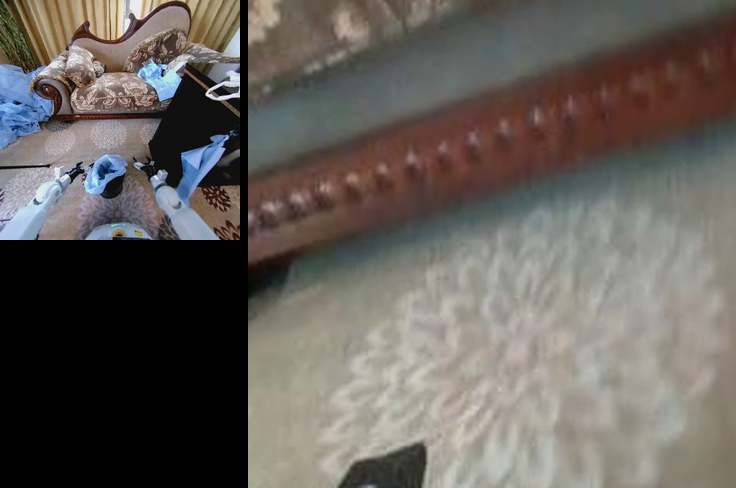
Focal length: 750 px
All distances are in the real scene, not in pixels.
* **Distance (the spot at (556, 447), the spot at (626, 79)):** 325mm.
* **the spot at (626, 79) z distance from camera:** 839mm.
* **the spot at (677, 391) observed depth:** 690mm.
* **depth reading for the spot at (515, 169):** 899mm.
